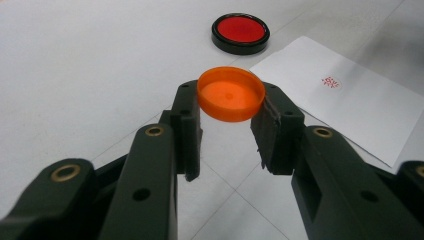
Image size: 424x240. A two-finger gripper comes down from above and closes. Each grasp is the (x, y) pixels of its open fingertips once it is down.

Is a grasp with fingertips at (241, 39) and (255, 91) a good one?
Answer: No

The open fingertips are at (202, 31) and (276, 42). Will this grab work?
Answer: Yes

